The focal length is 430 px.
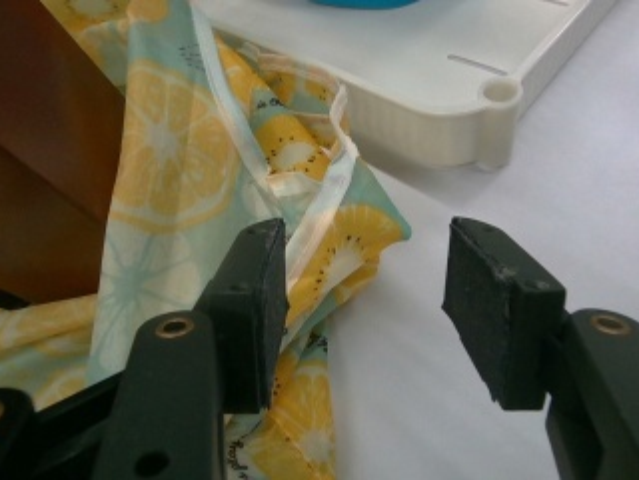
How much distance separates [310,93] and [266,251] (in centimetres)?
12.6

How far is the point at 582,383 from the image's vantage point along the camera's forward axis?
63mm

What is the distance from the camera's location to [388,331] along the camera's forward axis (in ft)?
0.54

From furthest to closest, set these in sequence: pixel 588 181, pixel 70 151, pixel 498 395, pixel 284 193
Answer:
pixel 588 181
pixel 284 193
pixel 70 151
pixel 498 395

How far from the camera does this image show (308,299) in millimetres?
116

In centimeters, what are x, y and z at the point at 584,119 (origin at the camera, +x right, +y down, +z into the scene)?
(12.1, -5.5, 19.1)

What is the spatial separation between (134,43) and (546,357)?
0.14 metres

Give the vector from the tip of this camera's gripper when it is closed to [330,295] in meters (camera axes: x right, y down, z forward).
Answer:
(-0.011, 0.011, 0.039)

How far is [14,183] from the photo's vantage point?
0.340ft

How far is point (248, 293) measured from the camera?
0.07 m

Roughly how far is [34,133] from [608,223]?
18.8 cm

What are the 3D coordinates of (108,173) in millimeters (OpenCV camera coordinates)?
(-60, -19, 126)

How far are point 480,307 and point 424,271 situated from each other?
86mm

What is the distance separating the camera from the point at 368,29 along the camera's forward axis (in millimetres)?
263

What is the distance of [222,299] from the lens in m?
0.07

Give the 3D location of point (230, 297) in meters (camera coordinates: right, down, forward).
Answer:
(-0.015, 0.010, 0.074)

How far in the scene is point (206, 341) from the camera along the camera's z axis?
6.8cm

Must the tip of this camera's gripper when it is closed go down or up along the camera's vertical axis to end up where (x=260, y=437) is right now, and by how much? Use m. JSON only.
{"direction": "down", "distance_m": 0.053}

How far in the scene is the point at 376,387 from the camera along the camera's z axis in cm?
15.4

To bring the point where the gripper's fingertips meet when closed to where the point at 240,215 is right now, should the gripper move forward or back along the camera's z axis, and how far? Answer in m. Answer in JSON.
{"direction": "forward", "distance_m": 0.027}

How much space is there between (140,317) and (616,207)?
0.17 meters

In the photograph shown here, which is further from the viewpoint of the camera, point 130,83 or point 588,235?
point 588,235

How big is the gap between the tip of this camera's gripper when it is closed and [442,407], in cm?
6.4

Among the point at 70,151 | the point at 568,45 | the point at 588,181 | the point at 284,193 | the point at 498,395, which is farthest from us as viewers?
the point at 568,45

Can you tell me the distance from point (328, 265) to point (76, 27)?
19.1 centimetres

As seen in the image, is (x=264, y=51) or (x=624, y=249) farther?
(x=264, y=51)

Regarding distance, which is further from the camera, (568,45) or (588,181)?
(568,45)
